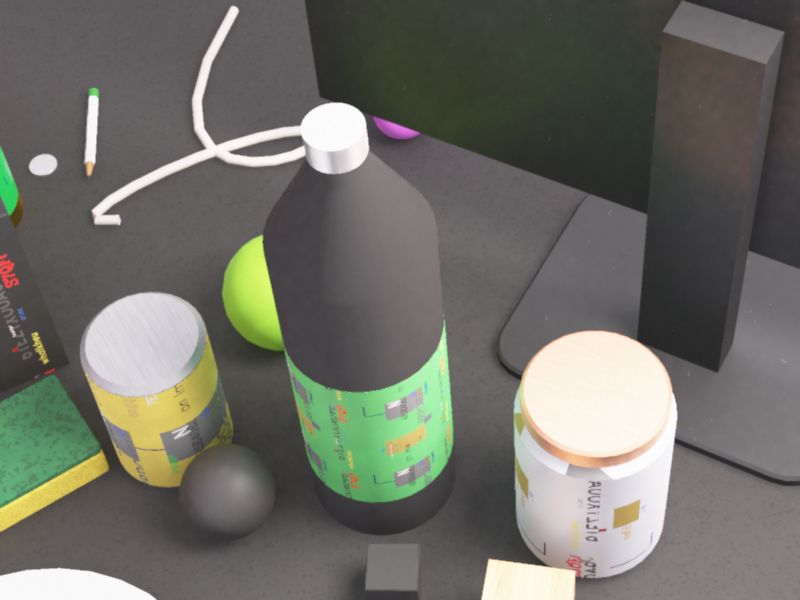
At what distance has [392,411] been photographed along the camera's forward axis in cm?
86.4

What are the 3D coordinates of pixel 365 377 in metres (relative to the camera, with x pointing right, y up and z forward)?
(-0.018, -0.040, 0.834)

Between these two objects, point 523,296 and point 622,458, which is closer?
point 622,458

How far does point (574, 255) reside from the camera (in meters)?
1.074

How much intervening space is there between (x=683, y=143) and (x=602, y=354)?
0.122m

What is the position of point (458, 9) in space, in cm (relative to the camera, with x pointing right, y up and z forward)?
(3.3, 16.5, 91.8)

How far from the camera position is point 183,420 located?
0.944 meters

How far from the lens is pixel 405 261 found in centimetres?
78.5

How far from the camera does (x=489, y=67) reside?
94.2 centimetres

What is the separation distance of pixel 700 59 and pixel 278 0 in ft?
1.705

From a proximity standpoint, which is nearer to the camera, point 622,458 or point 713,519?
point 622,458

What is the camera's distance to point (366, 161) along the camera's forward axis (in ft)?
2.483

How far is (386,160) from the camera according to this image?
1.150 metres

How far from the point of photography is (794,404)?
0.992 m

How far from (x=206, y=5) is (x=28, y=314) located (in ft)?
1.172

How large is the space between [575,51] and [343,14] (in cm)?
15.7

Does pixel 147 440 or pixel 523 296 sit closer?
pixel 147 440
